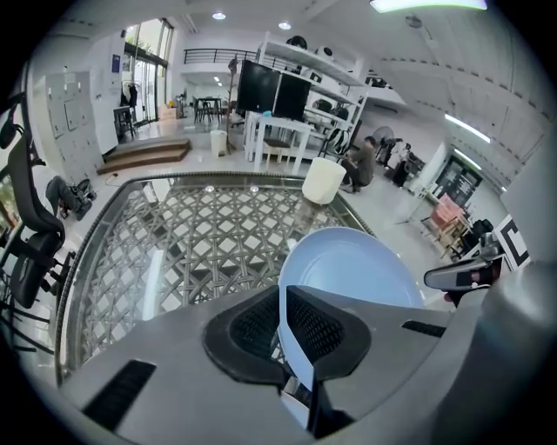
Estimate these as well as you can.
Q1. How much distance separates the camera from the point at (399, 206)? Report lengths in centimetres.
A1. Relative to the camera, the point at (399, 206) sits at a depth of 238.8 centimetres.

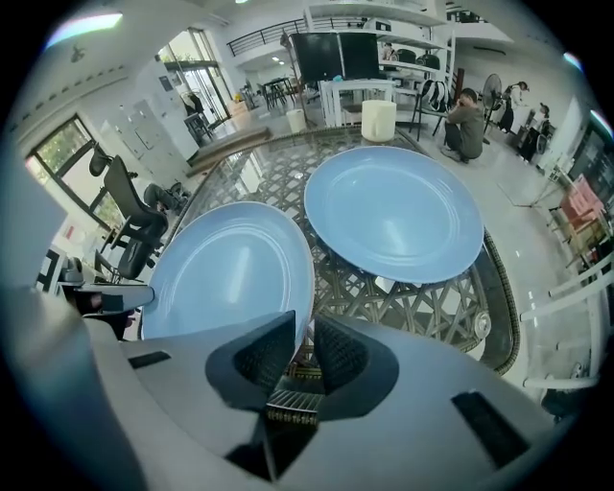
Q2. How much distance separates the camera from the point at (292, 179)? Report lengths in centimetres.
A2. Relative to the camera, the point at (292, 179) sits at a depth of 29.3 centimetres.

